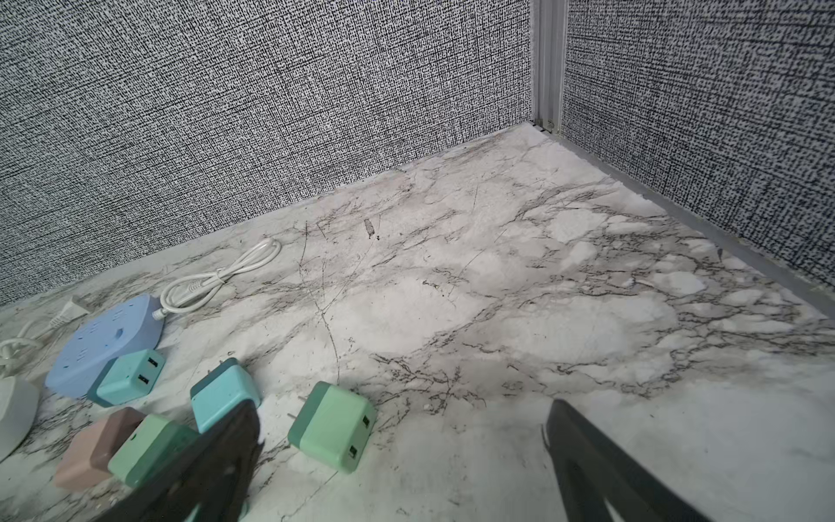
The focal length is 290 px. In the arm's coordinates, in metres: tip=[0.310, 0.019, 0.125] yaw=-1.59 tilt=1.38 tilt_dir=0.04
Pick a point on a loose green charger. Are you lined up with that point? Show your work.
Loose green charger: pixel (332, 426)
Spot straight below the gripper: (461, 514)
Error right in the picture ≈ -0.074 m
Error up in the picture ≈ 0.042 m
Picture right, in the arm's axes = (cos(yaw), sin(yaw)) = (cos(-1.59), sin(-1.59)) = (-0.019, -1.000)
Picture up, in the arm's axes = (-sin(yaw), cos(yaw)) = (1.000, -0.019)
Move = error right × picture right + error up × picture up = -0.074 × (-0.019, -1.000) + 0.042 × (1.000, -0.019) = (0.043, 0.073) m
Target = tip + move = (0.310, 0.019) + (0.043, 0.073) = (0.353, 0.092) m
Distance to move = √(0.043² + 0.073²) = 0.085 m
Lined up (within 0.02 m)? 0.085 ≥ 0.02, so no
